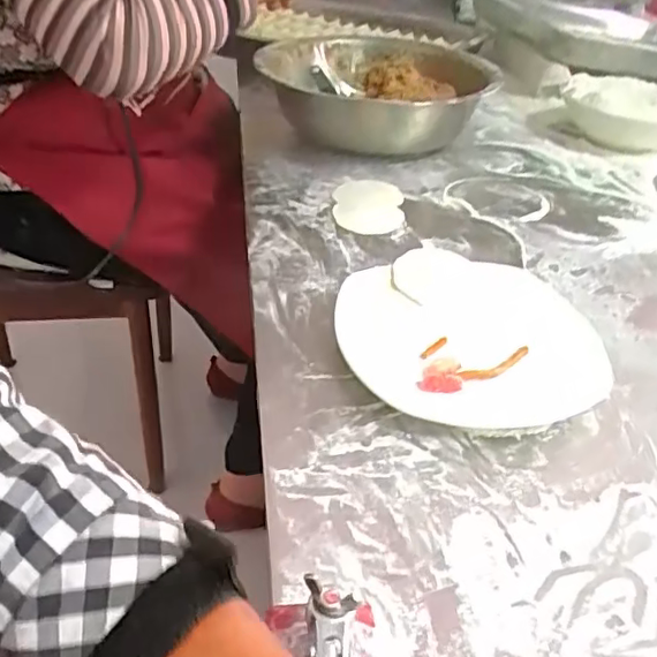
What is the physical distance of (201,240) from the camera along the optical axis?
32.02 inches

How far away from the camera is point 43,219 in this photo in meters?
0.752

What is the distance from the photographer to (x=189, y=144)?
0.816 metres

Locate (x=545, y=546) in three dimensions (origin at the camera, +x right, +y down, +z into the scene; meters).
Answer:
(0.115, 0.115, 0.352)

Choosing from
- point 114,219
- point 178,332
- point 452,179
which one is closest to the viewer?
point 452,179

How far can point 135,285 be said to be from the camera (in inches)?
33.16

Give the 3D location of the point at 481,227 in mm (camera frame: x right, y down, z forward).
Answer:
(147, -97, 644)

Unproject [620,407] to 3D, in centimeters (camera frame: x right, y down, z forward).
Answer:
(19.3, 5.2, 44.2)

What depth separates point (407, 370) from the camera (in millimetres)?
445

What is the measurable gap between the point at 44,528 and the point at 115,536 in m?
0.022

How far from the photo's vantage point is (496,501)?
1.233 feet

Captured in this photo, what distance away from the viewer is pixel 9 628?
20.4 cm

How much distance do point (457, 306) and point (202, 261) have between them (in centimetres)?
42.7

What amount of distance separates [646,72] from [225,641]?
102.8 cm

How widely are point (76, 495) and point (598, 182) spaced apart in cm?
70.3

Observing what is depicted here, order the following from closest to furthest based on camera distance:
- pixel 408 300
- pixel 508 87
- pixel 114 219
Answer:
1. pixel 408 300
2. pixel 114 219
3. pixel 508 87

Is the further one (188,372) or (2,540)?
(188,372)

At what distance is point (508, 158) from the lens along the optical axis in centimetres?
79.7

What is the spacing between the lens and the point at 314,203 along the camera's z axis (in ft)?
2.205

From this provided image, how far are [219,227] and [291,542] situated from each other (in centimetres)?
51.4

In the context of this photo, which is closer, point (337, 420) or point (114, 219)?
point (337, 420)

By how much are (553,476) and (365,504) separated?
4.50 inches
